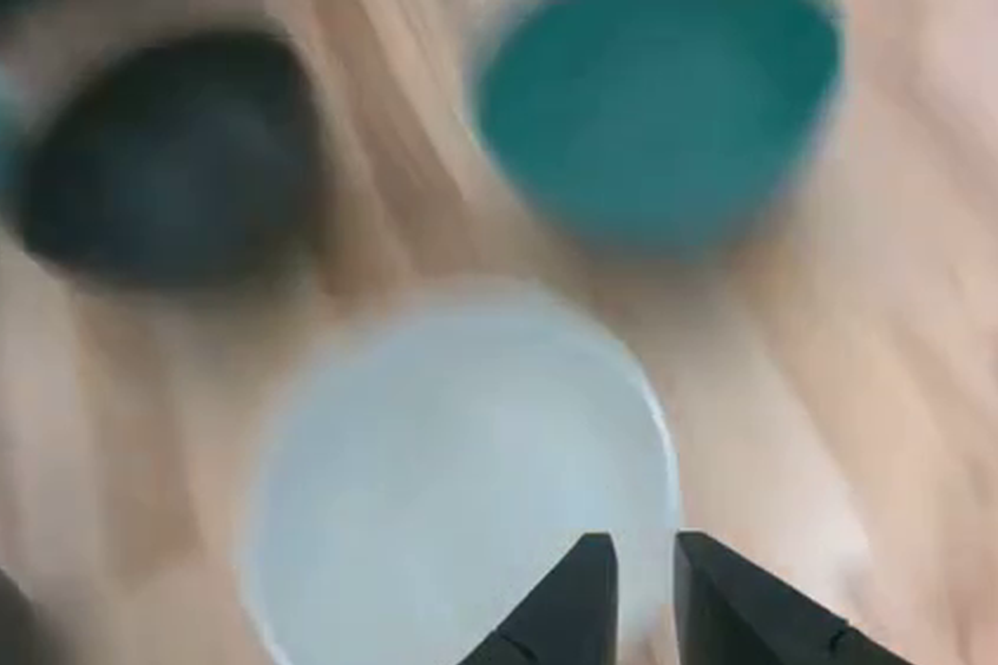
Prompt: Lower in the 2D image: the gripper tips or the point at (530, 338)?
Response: the gripper tips

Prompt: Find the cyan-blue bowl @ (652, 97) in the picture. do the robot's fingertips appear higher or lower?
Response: lower

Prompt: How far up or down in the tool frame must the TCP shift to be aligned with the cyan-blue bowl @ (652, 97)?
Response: up 0.075 m

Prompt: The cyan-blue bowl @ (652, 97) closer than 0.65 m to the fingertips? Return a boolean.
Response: true

